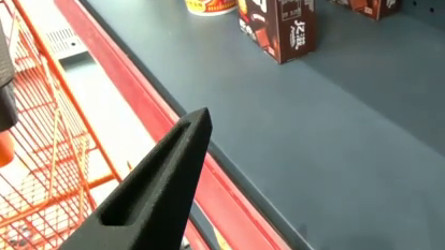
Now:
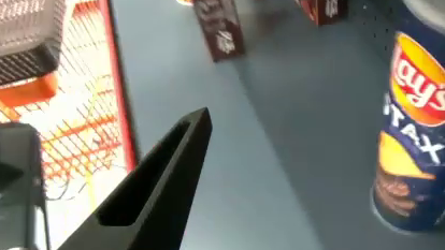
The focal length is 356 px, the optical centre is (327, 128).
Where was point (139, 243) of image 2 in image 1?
on the gripper
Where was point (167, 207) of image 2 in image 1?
on the gripper
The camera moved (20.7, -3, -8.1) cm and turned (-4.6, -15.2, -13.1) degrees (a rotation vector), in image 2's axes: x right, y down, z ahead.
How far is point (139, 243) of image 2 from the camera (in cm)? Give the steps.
In image 1: it moves with the camera, so can't triangulate
Depth ≈ 7.3 cm
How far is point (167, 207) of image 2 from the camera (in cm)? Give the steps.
In image 1: it moves with the camera, so can't triangulate
Depth ≈ 8.7 cm
